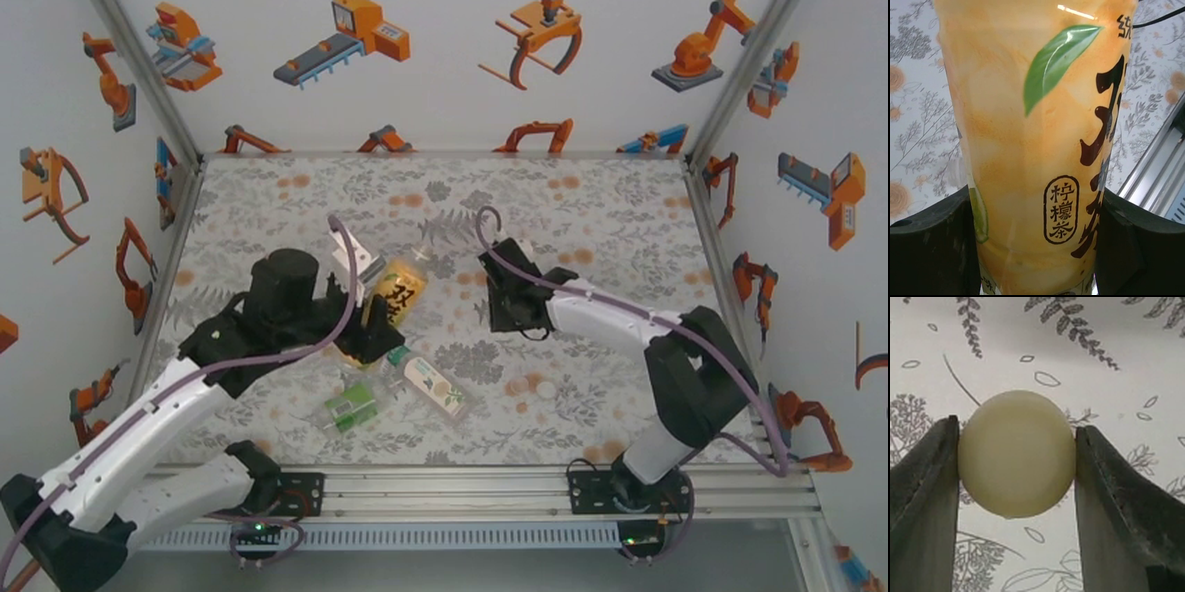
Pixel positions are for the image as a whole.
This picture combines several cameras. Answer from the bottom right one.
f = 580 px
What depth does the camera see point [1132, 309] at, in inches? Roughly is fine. That's 7 in.
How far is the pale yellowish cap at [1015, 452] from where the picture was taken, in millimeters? Looks like 141 mm.
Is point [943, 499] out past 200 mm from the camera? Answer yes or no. no
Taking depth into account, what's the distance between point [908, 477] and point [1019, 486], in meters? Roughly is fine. Looks like 0.04 m.
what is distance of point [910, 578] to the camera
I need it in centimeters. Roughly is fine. About 9 cm from the camera.
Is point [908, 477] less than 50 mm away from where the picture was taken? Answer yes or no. no
